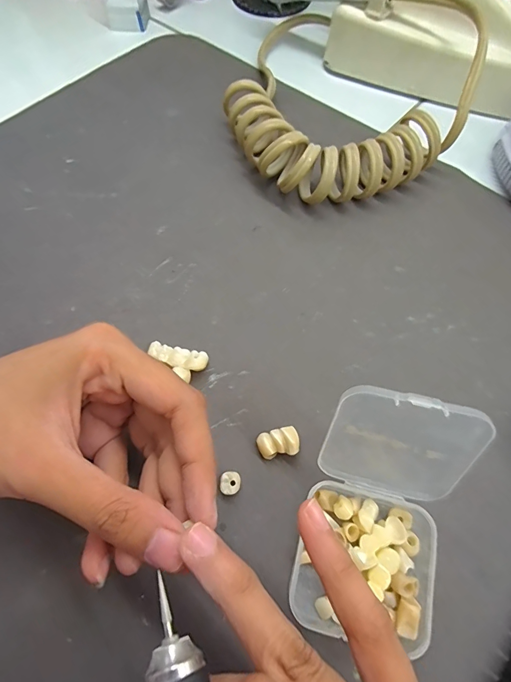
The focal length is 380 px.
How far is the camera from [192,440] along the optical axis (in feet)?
0.444

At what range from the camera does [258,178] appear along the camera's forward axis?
0.270 m

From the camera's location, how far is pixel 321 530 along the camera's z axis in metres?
0.119

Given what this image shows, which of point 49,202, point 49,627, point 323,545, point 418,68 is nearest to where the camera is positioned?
point 323,545

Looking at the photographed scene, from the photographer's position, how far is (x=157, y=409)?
5.50 inches

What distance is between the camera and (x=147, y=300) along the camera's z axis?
22.8 centimetres

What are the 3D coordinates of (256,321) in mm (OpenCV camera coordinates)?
(0, -12, 222)

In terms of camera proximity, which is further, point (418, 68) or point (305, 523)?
point (418, 68)

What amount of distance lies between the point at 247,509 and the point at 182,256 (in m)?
0.155

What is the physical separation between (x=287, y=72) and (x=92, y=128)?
0.172 m

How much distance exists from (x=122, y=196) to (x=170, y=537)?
22.3 cm

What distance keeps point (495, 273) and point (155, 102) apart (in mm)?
284

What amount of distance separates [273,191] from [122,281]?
0.404 feet

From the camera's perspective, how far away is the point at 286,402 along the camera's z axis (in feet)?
0.655

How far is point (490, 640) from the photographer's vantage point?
0.523 ft

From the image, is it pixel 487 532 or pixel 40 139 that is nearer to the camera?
pixel 487 532

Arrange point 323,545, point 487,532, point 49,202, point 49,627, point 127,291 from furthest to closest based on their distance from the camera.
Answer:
point 49,202
point 127,291
point 487,532
point 49,627
point 323,545

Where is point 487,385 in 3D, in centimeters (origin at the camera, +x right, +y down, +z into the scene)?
(12.7, 2.4, 20.7)

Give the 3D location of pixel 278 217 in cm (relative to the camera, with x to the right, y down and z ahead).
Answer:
(1.5, -8.4, 25.7)

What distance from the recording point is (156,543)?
12.4 centimetres

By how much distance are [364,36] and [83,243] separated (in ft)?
0.887

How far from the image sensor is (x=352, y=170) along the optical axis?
0.237 meters

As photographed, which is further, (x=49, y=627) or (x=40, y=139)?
(x=40, y=139)
